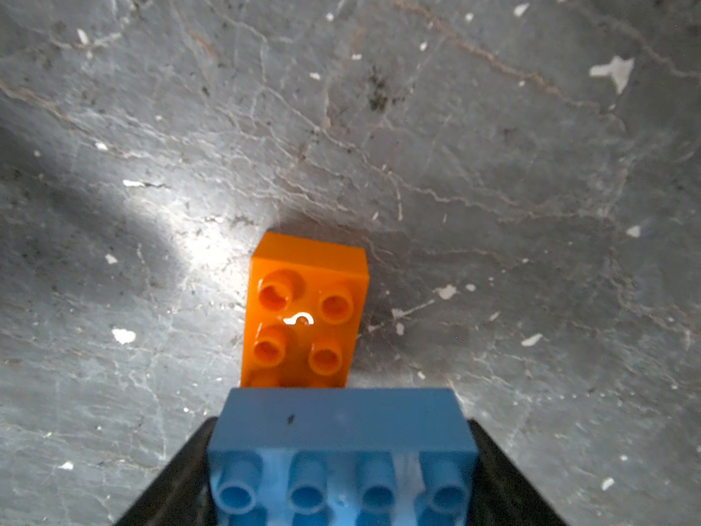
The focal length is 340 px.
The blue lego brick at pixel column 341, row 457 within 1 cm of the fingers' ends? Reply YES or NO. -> NO
